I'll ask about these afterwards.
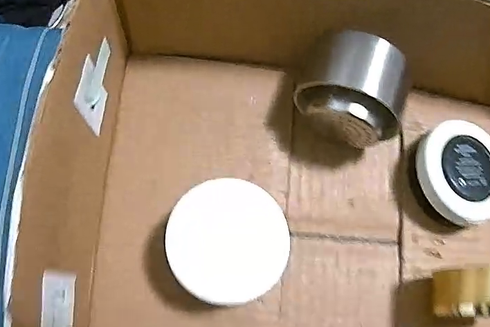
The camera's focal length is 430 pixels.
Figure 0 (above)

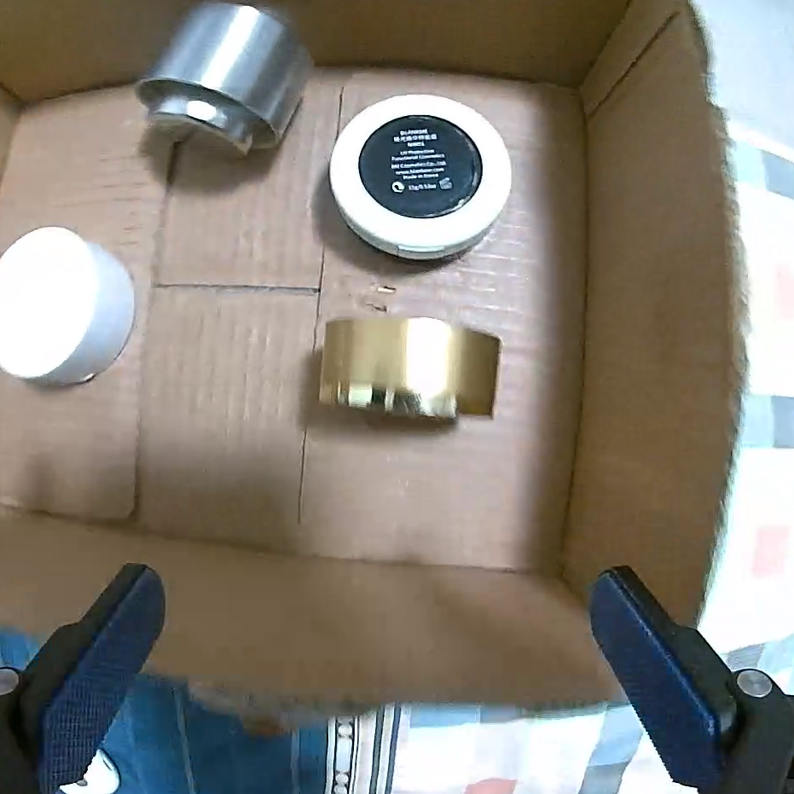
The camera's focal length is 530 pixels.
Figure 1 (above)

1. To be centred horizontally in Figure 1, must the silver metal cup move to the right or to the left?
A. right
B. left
A
